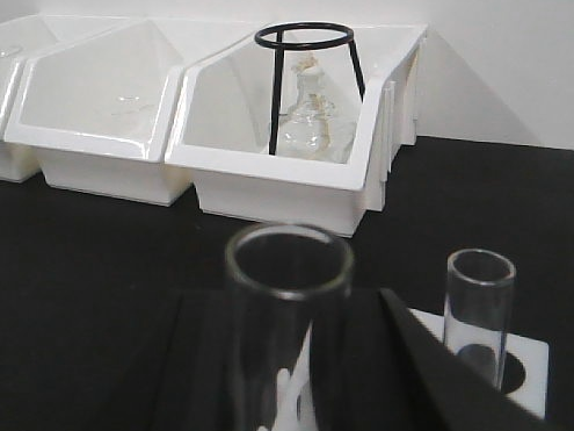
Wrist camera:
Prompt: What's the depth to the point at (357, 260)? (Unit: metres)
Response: 0.402

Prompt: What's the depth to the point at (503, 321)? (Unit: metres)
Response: 0.216

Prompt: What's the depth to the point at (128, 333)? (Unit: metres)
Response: 0.347

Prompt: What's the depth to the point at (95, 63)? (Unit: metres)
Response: 0.552

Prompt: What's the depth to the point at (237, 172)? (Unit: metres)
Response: 0.406

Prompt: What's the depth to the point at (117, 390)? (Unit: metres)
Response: 0.082

